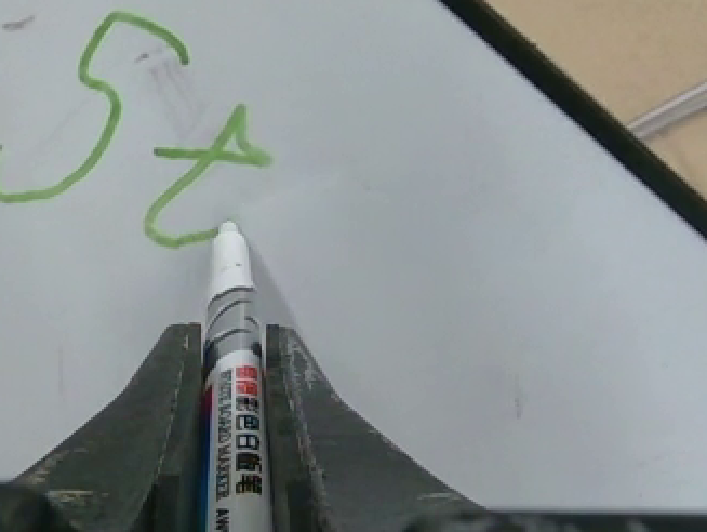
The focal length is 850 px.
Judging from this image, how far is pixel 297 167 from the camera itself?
7.12 inches

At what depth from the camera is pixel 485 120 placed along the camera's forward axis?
171 millimetres

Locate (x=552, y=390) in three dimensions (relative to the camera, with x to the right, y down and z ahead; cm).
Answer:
(4.1, 2.6, 18.4)

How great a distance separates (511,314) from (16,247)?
117mm

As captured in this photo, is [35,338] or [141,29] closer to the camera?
[141,29]

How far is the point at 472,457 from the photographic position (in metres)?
0.192

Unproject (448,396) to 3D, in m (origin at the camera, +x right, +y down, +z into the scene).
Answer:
(0.020, 0.028, 0.190)

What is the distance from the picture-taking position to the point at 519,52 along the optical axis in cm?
16.8

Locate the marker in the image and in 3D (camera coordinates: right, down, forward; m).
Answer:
(232, 360), at (-0.019, 0.015, 0.134)

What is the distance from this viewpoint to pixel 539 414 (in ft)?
0.611

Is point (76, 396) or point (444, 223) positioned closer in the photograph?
point (444, 223)

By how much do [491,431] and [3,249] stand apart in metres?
0.123

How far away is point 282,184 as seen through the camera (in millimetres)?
183

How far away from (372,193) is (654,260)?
0.184ft

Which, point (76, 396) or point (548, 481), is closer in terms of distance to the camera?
point (548, 481)

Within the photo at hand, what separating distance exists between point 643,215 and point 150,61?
0.105 meters

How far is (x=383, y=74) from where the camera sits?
0.562 ft

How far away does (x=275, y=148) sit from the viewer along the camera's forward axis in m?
0.180
